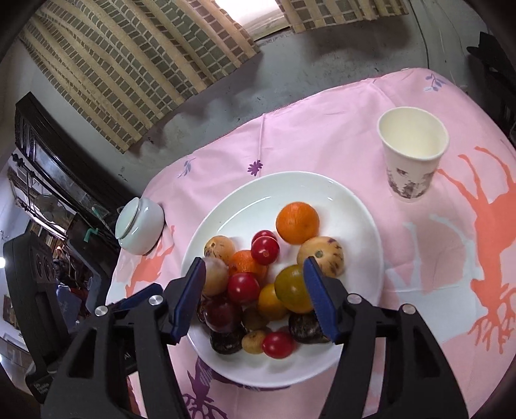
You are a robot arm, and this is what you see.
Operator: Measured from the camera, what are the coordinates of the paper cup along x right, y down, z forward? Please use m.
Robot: (0.166, -0.073, 0.145)
